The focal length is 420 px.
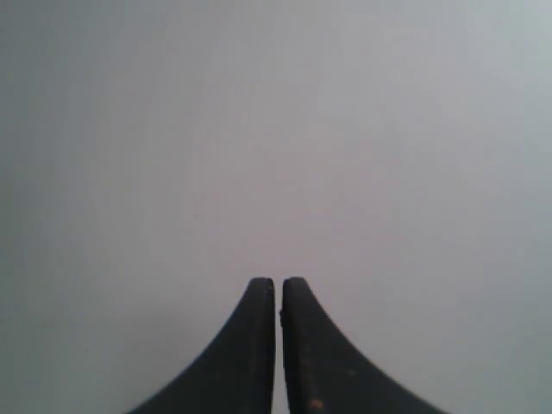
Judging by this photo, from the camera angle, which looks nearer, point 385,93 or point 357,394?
point 357,394

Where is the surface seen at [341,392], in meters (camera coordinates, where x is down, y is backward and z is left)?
(0.031, -0.066, -0.010)

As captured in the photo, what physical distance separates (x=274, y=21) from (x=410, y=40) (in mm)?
105

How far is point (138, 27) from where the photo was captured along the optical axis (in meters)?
0.327

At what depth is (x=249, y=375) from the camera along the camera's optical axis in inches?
2.80

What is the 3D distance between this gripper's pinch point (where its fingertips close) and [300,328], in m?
0.033

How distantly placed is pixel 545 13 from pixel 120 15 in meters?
0.332

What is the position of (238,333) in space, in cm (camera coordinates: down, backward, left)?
(2.9, -8.6, 0.7)

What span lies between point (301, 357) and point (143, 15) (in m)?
0.318

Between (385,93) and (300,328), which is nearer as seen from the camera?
(300,328)

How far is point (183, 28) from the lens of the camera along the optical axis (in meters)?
0.327

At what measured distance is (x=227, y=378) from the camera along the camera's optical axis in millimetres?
70

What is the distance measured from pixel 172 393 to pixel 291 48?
29.7 centimetres

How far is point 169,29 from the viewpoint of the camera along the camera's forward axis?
0.327 metres

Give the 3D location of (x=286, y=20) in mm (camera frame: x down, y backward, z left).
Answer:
(-131, -330, -10)

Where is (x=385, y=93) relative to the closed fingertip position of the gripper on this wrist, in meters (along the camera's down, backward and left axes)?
(-0.107, -0.202, -0.082)

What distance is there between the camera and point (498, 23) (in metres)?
0.334

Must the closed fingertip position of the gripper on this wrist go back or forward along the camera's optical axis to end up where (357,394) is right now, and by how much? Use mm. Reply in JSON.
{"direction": "back", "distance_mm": 55}

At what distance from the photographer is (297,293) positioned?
105 mm

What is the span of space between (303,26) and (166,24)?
10.4cm

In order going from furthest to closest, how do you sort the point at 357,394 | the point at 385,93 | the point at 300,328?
the point at 385,93 > the point at 300,328 > the point at 357,394

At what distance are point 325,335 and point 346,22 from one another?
11.71 inches

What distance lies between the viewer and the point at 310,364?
74 millimetres

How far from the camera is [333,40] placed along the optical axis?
0.329 m

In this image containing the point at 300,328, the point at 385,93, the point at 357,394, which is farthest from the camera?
the point at 385,93

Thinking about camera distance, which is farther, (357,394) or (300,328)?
(300,328)
